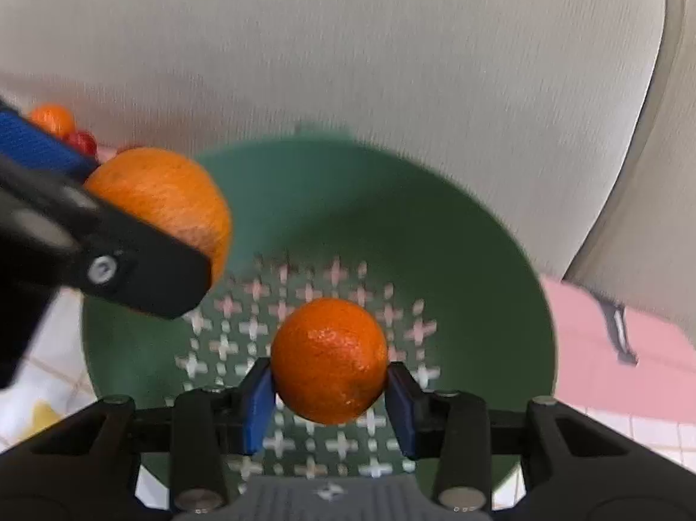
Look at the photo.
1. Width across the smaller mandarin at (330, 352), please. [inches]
1.3 in.
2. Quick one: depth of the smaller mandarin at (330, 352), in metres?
0.121 m.
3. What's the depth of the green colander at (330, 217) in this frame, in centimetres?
24.2 cm.
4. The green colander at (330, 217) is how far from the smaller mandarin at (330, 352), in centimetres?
13.1 cm.
